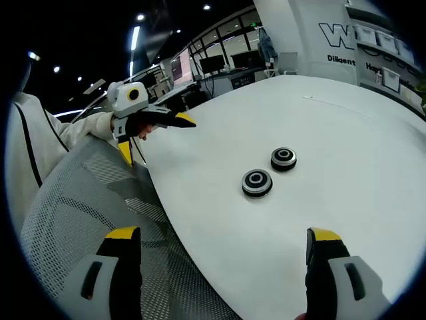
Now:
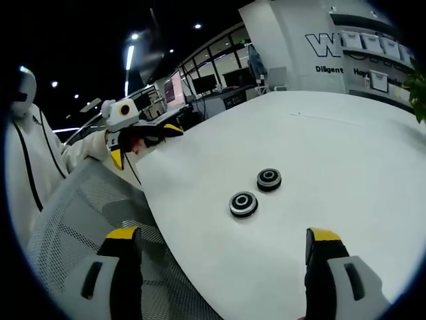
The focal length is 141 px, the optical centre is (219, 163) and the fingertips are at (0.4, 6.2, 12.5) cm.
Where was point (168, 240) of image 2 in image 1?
[173, 221]
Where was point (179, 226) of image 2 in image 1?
[186, 205]
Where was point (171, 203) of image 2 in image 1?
[178, 181]
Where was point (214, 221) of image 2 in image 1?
[225, 200]
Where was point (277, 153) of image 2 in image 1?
[289, 134]
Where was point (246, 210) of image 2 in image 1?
[260, 189]
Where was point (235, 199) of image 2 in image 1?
[248, 176]
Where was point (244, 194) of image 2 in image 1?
[258, 172]
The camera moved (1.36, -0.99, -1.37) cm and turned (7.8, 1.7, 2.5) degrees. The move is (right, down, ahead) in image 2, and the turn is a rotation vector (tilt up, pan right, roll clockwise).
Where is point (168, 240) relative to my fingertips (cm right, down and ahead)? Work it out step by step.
In image 1: (173, 221)
Lens distortion: too large to triangulate
Depth ≈ 20.0 cm
Right of the camera ≈ -8.5 cm
Down from the camera ≈ 12.8 cm
From the fingertips = (right, down, depth) - fingertips = (-8.5, 12.8, 20.0) - (0.4, 6.2, 12.5) = (-8.9, 6.6, 7.5) cm
Between the fingers? no
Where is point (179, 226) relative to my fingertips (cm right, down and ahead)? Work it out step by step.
In image 1: (186, 205)
Lens distortion: small
Without the rotation = (186, 205) rotated by (-7.8, -1.7, -2.5) degrees = (182, 229)
Shift in x = 182 - 179 = 3 px, too small to triangulate
Depth ≈ 22.1 cm
Right of the camera ≈ -7.0 cm
Down from the camera ≈ 10.9 cm
From the fingertips = (right, down, depth) - fingertips = (-7.0, 10.9, 22.1) - (0.4, 6.2, 12.5) = (-7.4, 4.7, 9.6) cm
Between the fingers? no
